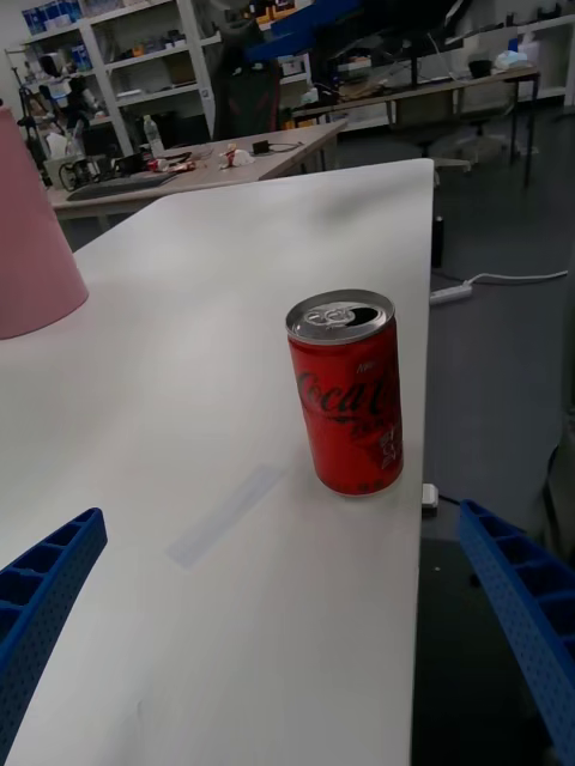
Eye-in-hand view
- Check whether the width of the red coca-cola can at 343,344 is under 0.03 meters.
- nope
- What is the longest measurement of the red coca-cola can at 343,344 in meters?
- 0.111 meters
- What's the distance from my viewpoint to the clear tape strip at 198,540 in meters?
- 0.260 meters
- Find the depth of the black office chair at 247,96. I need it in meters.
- 2.892 meters
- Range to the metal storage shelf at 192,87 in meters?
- 6.188 meters
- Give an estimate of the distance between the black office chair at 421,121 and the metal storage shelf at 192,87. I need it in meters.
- 3.933 meters
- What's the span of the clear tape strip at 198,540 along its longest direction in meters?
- 0.081 meters
